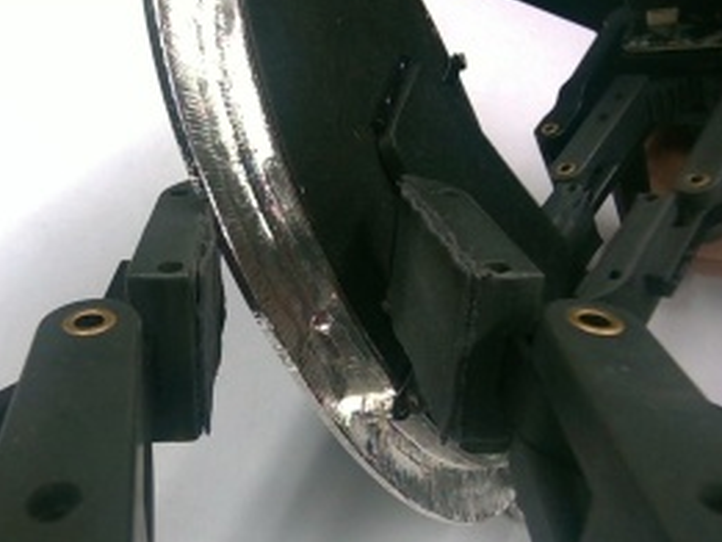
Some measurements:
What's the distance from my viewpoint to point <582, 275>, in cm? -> 19.5 centimetres.
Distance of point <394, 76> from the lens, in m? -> 0.137 metres.
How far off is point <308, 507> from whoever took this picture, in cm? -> 16.0 centimetres.
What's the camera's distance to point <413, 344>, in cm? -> 10.1 centimetres.
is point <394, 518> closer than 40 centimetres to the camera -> Yes.
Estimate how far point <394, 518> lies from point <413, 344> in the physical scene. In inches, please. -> 3.4 inches.
